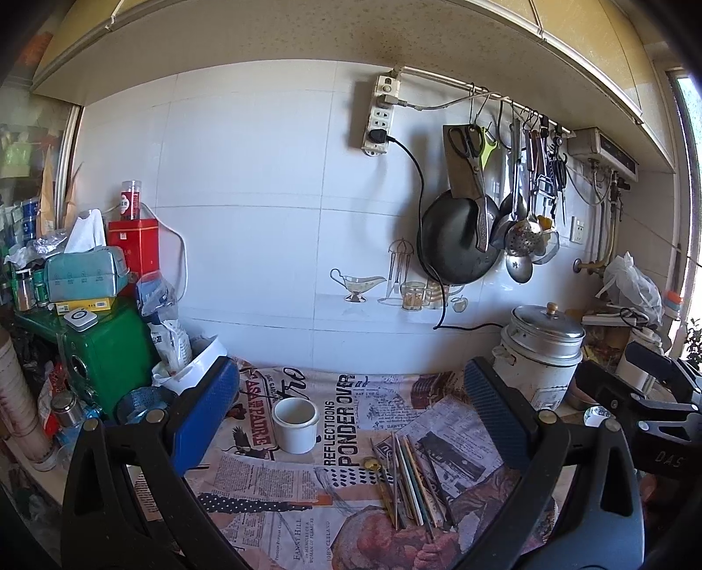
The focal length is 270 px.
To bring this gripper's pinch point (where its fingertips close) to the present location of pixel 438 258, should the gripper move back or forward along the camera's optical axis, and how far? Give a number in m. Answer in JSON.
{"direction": "forward", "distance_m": 0.438}

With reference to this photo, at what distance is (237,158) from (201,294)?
0.345m

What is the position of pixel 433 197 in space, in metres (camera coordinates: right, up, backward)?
(0.195, 0.203, -0.599)

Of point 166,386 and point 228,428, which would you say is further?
point 228,428

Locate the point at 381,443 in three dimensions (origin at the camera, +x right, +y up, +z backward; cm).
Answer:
(6.5, -34.8, -50.5)

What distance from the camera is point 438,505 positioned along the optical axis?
340mm

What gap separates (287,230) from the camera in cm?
59.2

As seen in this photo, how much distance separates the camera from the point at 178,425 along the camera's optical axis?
6.5 cm

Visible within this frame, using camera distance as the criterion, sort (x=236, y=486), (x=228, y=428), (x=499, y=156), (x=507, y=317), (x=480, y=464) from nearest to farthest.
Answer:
1. (x=236, y=486)
2. (x=480, y=464)
3. (x=228, y=428)
4. (x=499, y=156)
5. (x=507, y=317)

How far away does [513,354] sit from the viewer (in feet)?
1.835

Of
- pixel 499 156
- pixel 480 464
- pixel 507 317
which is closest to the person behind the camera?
pixel 480 464

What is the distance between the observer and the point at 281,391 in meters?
0.650

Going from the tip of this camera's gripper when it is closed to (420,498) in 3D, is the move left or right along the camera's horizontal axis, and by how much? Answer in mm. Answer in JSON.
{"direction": "right", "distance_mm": 124}

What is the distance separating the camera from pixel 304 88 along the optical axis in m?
0.505

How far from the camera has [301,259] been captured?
612mm

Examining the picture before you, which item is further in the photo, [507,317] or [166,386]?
[507,317]

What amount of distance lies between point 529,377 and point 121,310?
94.1 cm

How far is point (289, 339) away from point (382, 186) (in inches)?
17.06

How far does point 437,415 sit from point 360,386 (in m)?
0.222

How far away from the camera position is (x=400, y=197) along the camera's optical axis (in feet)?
1.953

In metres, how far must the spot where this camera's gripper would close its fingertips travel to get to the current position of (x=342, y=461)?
0.454

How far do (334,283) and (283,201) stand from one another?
225 millimetres

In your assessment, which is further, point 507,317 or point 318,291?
point 507,317

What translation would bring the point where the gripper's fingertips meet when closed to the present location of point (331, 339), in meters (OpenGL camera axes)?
(-0.052, -0.108, -0.539)

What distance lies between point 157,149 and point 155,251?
0.879 ft

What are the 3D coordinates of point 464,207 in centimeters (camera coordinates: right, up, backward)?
(24.2, 16.1, -52.9)

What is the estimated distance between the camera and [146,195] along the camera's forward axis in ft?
1.722
